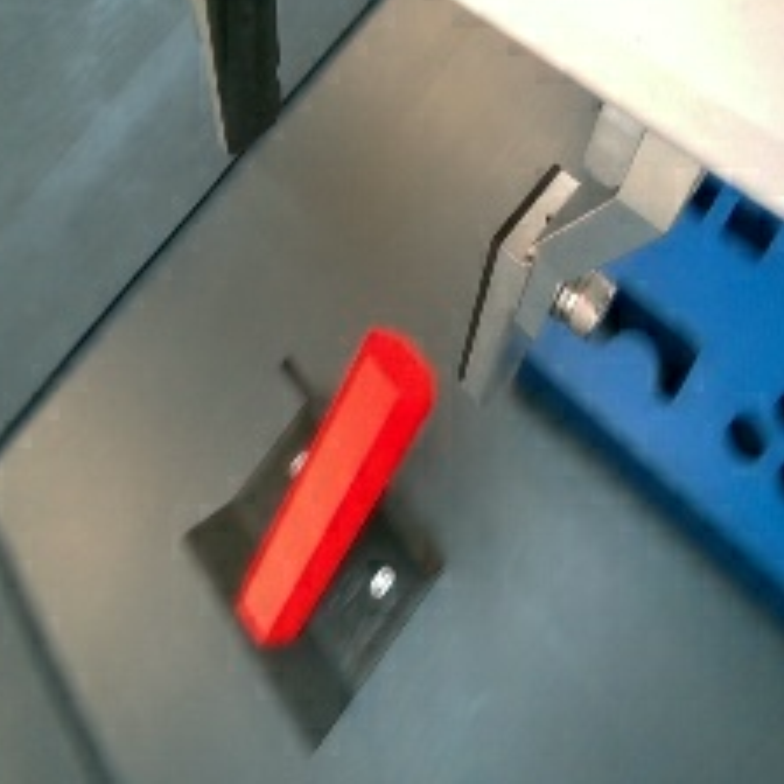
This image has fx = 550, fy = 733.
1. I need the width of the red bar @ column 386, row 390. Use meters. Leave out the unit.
0.037
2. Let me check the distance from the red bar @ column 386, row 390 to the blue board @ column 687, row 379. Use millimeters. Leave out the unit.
172
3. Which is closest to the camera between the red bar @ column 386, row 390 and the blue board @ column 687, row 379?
red bar
